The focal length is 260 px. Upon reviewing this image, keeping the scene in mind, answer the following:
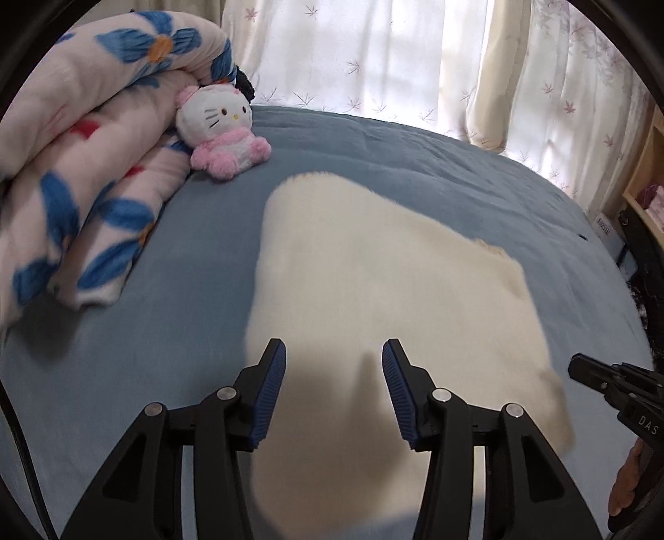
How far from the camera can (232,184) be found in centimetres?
45.8

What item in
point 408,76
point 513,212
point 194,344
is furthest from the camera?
point 408,76

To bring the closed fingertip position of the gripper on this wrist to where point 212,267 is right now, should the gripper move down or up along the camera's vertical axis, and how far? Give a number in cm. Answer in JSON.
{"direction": "up", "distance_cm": 5.5}

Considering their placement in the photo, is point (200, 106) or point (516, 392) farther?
point (200, 106)

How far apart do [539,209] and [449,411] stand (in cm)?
81.7

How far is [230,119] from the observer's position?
414 millimetres

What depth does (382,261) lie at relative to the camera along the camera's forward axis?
0.210 meters

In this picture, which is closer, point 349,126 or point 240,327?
point 240,327

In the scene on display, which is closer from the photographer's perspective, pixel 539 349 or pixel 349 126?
pixel 539 349

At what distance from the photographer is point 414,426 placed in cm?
7.0

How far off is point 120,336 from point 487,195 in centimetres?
80.7

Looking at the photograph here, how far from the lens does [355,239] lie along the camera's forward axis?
0.715 ft

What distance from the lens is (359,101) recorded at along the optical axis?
0.760 metres

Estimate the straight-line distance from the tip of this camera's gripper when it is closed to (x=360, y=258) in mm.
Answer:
96

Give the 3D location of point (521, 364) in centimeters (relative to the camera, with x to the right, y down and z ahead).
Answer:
(16.7, 7.3, 16.9)

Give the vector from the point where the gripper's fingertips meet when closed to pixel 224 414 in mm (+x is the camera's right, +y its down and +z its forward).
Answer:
(-33, 7, -62)

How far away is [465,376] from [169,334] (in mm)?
334

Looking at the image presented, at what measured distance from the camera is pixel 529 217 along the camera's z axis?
52.3 cm

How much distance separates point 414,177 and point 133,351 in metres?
0.630

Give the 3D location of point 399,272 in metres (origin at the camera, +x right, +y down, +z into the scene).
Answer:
(0.057, -0.007, 0.207)

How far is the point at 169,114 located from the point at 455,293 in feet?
1.808

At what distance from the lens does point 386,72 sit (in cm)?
66.2

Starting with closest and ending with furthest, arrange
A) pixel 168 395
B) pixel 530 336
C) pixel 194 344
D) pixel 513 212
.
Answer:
pixel 530 336
pixel 168 395
pixel 194 344
pixel 513 212

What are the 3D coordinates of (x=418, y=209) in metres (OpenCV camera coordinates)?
(0.171, -0.138, 0.461)

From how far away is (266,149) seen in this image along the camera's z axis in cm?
47.9

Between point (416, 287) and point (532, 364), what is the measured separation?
0.441ft

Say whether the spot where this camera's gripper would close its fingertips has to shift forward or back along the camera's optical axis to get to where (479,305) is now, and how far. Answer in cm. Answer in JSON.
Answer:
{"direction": "forward", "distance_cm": 7.1}
